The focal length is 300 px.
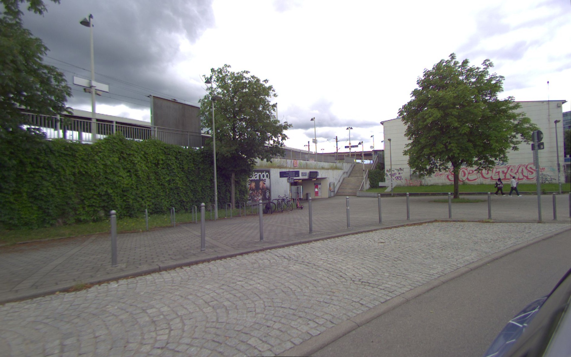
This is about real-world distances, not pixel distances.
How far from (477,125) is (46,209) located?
25971mm

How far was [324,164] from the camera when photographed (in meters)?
41.1

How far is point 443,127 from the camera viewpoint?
23738mm

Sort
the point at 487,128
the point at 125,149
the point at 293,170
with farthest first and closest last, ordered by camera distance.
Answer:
the point at 293,170 → the point at 487,128 → the point at 125,149

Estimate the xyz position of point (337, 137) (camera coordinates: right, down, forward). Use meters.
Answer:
(13.01, -8.32, 68.54)

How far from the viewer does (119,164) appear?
540 inches

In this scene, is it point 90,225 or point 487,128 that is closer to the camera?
point 90,225

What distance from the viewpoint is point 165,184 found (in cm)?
1587

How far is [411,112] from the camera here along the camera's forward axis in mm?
24632

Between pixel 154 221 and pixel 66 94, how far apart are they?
20.4 feet

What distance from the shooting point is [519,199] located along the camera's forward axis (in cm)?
2047

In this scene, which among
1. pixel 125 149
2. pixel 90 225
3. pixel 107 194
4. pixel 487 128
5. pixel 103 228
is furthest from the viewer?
pixel 487 128

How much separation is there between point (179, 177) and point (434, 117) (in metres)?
17.0

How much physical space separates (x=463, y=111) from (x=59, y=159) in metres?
23.8

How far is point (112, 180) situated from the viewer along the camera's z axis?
13399mm

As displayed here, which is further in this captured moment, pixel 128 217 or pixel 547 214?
pixel 128 217

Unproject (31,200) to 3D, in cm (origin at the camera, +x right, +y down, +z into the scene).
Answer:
(-922, 89, 1086)

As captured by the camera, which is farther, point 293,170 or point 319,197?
point 319,197

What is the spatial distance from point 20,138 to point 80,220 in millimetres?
4572

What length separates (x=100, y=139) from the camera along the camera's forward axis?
13589 mm

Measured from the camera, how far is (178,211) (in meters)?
16.4

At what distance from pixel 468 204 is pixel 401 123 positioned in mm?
23676

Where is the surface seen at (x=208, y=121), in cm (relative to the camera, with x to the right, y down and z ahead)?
(-443, -312, 1775)
